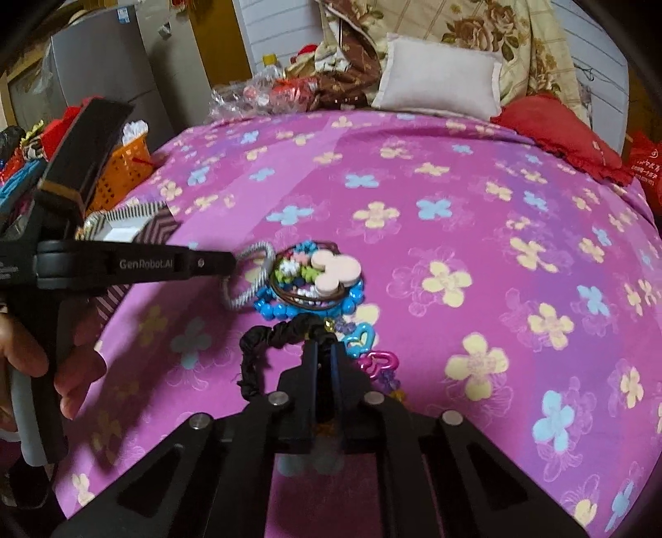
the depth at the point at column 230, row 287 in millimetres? About 195 mm.
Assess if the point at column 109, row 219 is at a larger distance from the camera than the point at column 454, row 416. yes
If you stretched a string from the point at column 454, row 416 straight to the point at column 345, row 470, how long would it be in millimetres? Close to 71 mm.
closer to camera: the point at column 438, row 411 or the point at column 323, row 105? The point at column 438, row 411 is nearer.
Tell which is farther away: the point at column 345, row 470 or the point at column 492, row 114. I'd go with the point at column 492, row 114.
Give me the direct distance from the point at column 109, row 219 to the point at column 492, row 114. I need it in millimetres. approx 959 mm
